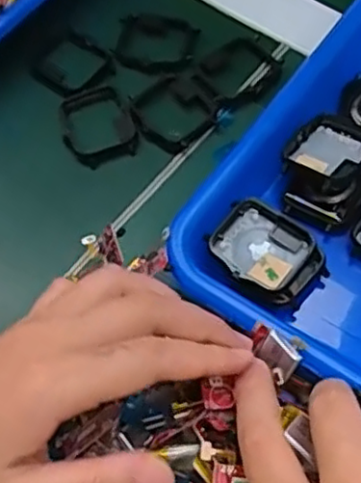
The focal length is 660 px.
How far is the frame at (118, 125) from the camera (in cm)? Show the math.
Edge pixels: (84, 90), (110, 162)
True span ≈ 4.3 cm
Span in the image = √((110 − 84)² + (162 − 90)²) = 77 px
Distance from the camera = focal length × true span ÷ span in the image = 660 × 4.3 ÷ 77 = 36.9 cm
